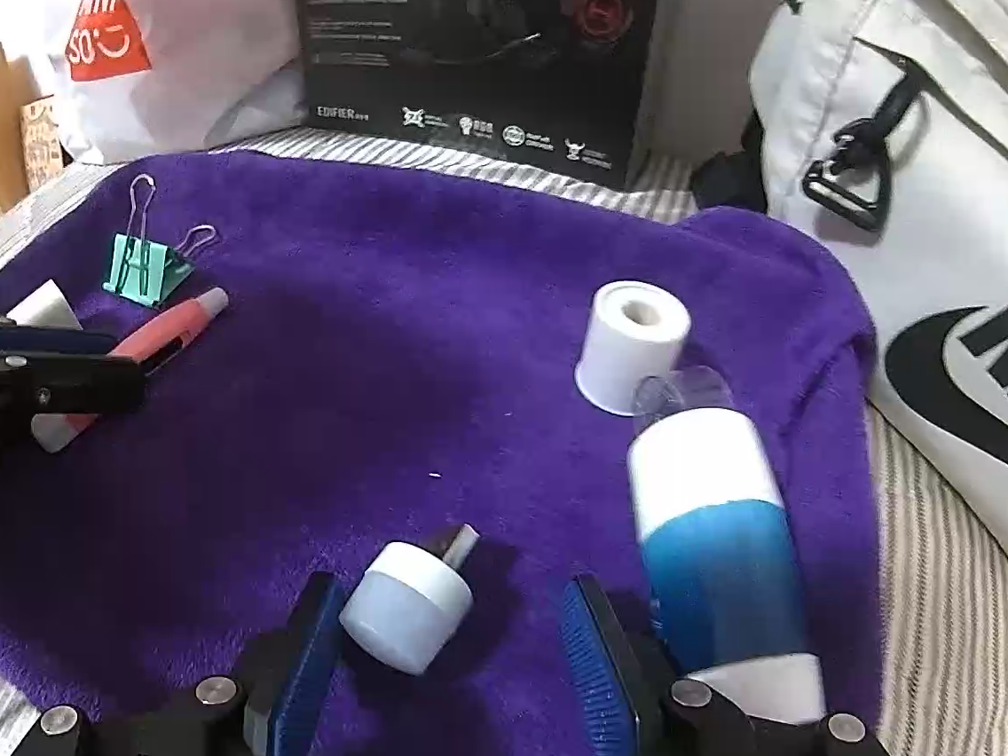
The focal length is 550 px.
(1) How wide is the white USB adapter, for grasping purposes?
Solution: 23 mm
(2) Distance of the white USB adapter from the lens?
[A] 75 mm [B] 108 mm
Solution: B
